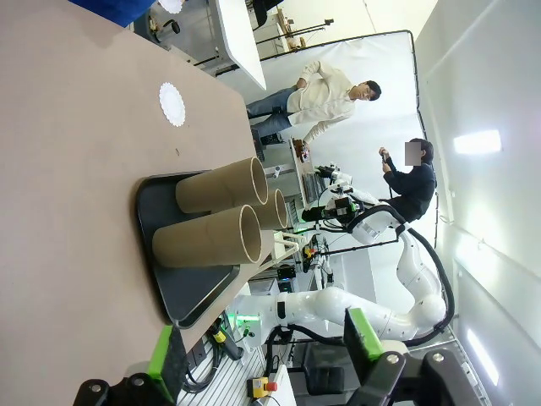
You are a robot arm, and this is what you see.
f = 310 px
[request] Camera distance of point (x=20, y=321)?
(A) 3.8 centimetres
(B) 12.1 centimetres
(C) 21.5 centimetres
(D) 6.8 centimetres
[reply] C
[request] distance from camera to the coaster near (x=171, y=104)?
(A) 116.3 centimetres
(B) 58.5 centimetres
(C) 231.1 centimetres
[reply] B
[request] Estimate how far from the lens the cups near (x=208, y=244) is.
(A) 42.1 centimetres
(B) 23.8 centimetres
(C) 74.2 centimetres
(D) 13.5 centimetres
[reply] A
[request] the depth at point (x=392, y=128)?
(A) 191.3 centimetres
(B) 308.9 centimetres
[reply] B
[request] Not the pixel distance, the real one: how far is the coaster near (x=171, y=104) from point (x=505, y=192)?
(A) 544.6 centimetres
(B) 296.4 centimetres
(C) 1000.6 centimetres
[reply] B
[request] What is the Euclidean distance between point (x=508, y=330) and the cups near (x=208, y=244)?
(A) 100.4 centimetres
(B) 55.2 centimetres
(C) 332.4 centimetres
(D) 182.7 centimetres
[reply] C
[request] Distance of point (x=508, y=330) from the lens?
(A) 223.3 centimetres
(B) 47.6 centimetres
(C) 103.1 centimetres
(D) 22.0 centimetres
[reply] A
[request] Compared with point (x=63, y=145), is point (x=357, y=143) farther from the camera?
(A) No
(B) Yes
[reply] B
